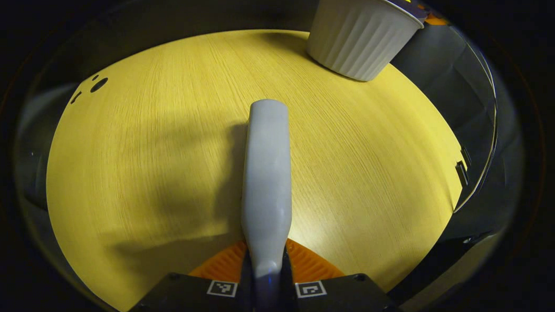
Which is nearer to us in this shot, pixel (309, 201) or pixel (231, 61)? Pixel (309, 201).
Calculate the distance from pixel (239, 232) to pixel (370, 213). Measure in inches. Around 5.9 inches.
What is the true 3D distance from pixel (279, 145) to pixel (309, 201) in inches? Around 3.1 inches.
Depth-wise, how much farther is pixel (370, 213) than pixel (158, 203) in inches? Around 1.6 inches.
What's the distance from my viewpoint to pixel (319, 130) in inches? Around 8.0 inches.
